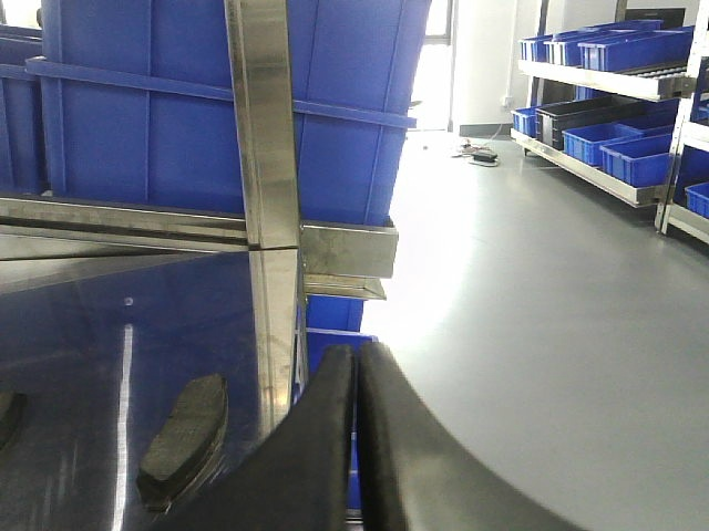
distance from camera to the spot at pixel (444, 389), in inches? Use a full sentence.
The spot at pixel (444, 389) has a depth from the camera of 72.1 inches.
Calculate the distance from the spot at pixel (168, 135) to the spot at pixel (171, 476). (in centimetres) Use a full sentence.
The distance of the spot at pixel (168, 135) from the spot at pixel (171, 476) is about 49.1 centimetres.
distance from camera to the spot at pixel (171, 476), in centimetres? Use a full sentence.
Measured from the camera, the spot at pixel (171, 476) is 31.2 centimetres away.
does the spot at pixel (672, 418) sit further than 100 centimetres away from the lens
Yes
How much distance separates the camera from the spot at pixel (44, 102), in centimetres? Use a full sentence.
From the lens, the spot at pixel (44, 102) is about 67.1 centimetres away.
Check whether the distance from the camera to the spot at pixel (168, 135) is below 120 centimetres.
Yes
